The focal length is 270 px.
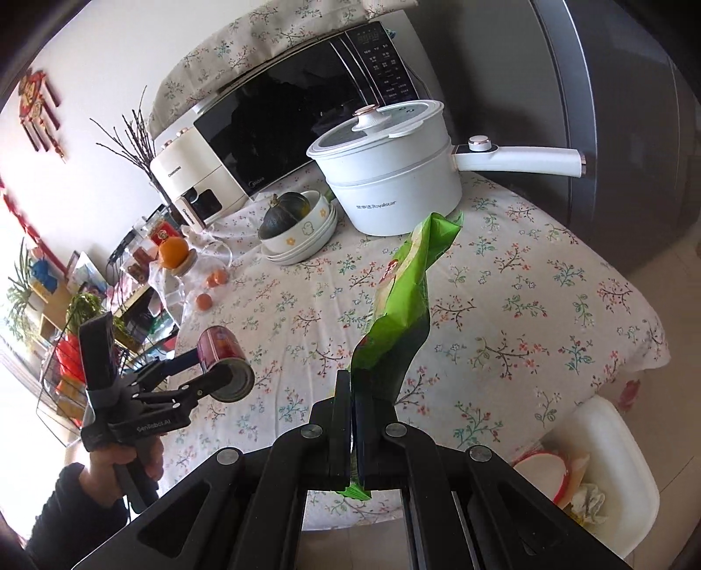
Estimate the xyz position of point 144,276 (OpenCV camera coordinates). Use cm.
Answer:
(-74.5, -11.6, 75.2)

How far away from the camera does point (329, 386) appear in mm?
317

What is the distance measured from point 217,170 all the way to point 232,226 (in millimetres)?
165

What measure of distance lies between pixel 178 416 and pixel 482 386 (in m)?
0.269

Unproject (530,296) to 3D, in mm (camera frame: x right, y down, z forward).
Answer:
(205, -14, 263)

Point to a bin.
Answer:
(614, 465)

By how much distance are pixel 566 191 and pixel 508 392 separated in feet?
1.358

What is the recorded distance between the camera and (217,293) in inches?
24.04

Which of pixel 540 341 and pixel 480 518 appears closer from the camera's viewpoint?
pixel 480 518

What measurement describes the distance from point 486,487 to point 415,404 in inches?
8.33

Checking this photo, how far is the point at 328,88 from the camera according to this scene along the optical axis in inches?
15.94

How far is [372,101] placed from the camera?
432 mm

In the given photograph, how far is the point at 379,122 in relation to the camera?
0.333 metres

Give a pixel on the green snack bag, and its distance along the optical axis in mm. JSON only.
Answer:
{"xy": [403, 303], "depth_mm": 118}

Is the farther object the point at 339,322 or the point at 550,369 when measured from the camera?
the point at 339,322

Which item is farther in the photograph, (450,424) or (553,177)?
(553,177)

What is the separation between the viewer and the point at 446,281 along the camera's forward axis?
13.12 inches

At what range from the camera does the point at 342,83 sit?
399 mm

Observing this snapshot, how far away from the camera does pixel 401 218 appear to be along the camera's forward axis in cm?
38.6
